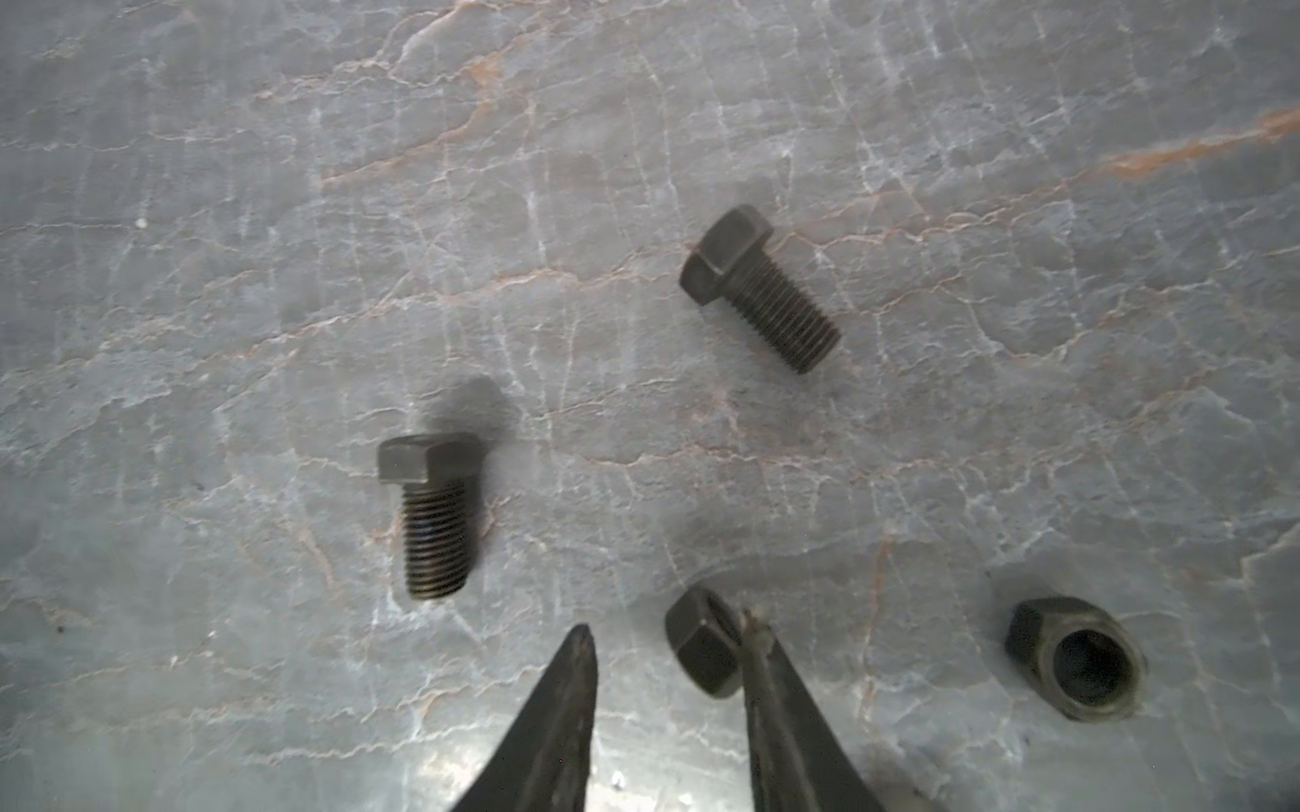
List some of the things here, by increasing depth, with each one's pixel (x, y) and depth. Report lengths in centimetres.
black hex nut: [703, 631]; 10.3 cm
black hex nut: [1079, 659]; 10.4 cm
black hex bolt: [730, 262]; 10.8 cm
black hex bolt: [434, 472]; 11.6 cm

